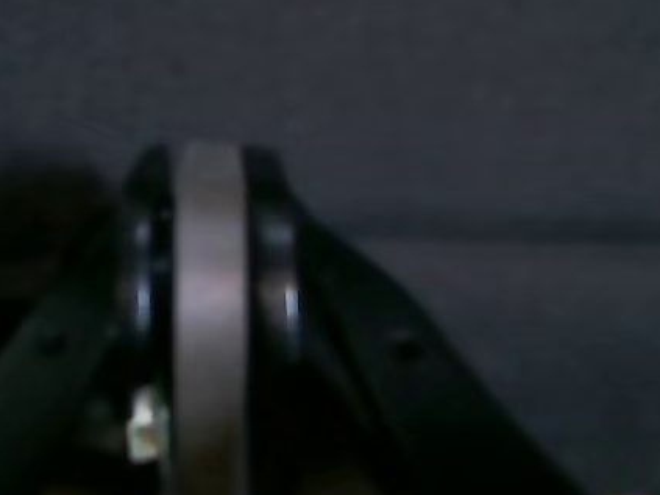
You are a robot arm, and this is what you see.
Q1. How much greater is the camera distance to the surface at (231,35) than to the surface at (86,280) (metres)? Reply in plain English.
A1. Depth-wise, the surface at (231,35) exceeds the surface at (86,280) by 0.059 m.

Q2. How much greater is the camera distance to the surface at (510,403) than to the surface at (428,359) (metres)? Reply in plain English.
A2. Depth-wise, the surface at (510,403) exceeds the surface at (428,359) by 0.100 m.

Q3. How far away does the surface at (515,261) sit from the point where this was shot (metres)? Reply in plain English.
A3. The surface at (515,261) is at a depth of 0.174 m.

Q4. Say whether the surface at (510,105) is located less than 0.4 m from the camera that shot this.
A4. Yes.

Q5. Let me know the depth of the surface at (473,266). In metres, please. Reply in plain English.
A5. The distance from the camera to the surface at (473,266) is 0.172 m.

